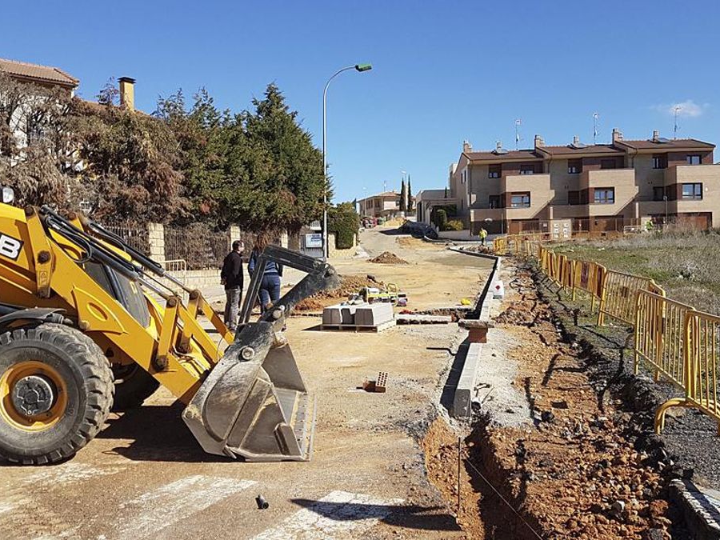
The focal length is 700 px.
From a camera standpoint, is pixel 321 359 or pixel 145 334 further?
pixel 321 359

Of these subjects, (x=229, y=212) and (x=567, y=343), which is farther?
(x=229, y=212)

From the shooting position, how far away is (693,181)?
63.3 meters

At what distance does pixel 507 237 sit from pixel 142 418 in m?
51.6

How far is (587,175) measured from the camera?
65576 mm

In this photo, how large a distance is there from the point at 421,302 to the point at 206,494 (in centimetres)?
1422

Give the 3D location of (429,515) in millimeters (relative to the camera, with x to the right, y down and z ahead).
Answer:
(442, 1569, 4487)

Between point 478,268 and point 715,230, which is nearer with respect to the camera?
point 478,268

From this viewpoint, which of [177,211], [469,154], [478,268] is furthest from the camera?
[469,154]

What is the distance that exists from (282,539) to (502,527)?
5.49 ft

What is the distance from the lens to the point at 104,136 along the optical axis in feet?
72.8

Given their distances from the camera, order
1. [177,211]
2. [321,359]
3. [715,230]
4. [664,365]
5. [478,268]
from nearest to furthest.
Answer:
1. [664,365]
2. [321,359]
3. [177,211]
4. [478,268]
5. [715,230]

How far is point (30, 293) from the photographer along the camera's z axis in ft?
19.1

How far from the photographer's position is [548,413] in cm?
716

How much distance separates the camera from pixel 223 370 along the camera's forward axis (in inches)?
211

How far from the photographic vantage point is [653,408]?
6880mm

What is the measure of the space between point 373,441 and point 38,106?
1909cm

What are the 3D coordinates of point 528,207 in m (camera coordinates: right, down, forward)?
(16.21, -6.00, 67.59)

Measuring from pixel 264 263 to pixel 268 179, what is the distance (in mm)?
25866

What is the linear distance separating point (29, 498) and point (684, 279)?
1780 cm

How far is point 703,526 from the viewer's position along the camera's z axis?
13.6 ft

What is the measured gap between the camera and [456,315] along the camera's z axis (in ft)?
49.3

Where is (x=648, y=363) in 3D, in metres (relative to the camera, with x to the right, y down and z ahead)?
(3.56, 1.15, 8.66)
